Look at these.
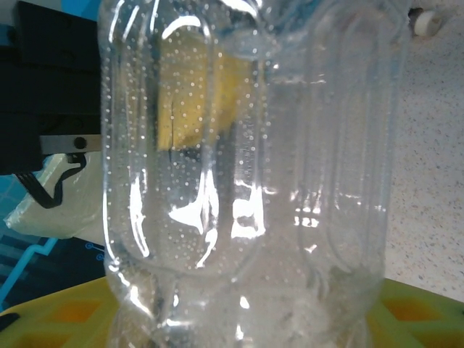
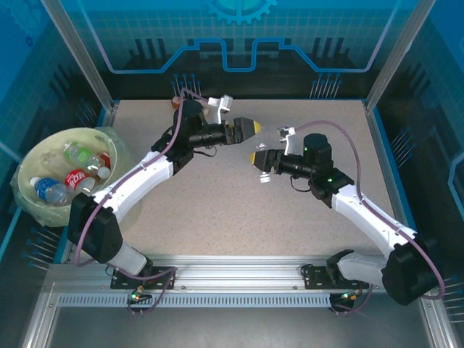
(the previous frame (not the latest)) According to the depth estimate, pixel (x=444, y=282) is 0.260m from the camera.
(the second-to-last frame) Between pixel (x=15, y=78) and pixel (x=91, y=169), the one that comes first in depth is pixel (x=15, y=78).
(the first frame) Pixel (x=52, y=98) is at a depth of 0.125m.
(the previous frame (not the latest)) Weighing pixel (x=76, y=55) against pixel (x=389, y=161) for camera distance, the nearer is pixel (x=76, y=55).
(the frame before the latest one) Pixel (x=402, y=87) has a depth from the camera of 0.403m.
